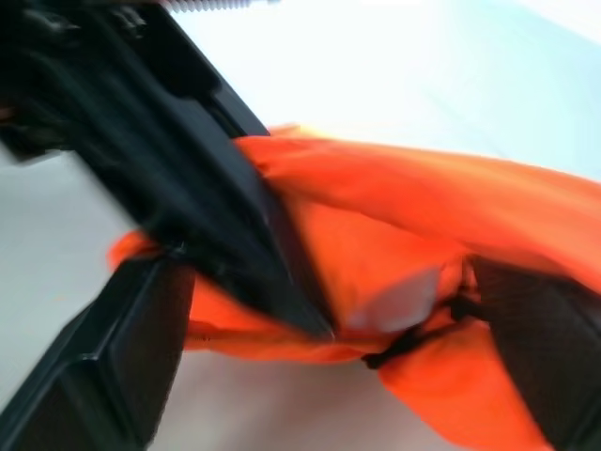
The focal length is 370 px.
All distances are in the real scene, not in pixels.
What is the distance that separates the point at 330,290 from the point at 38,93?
0.249 ft

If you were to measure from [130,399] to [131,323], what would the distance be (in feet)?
0.042

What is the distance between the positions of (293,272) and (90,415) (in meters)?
0.043

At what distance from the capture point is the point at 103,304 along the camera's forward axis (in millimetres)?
63

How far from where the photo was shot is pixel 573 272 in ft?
0.215

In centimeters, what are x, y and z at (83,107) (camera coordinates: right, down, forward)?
(-4.1, -2.2, 7.0)

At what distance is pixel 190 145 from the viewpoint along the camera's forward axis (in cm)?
7.4

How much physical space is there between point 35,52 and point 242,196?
0.153 ft

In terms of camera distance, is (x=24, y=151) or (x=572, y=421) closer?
(x=572, y=421)

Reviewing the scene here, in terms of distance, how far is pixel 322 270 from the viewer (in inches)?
3.56

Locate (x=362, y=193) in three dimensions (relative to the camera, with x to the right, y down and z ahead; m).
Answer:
(0.013, -0.006, 0.074)

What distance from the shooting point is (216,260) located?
3.14 inches

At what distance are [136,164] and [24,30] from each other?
3.0 centimetres

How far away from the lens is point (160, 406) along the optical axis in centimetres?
7.1

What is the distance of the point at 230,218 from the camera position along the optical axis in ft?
0.251

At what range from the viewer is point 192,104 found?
0.078 meters

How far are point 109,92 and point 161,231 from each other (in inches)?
1.14

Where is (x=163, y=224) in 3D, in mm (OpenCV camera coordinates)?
(-28, 0, 77)

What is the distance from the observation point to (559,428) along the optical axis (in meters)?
0.064
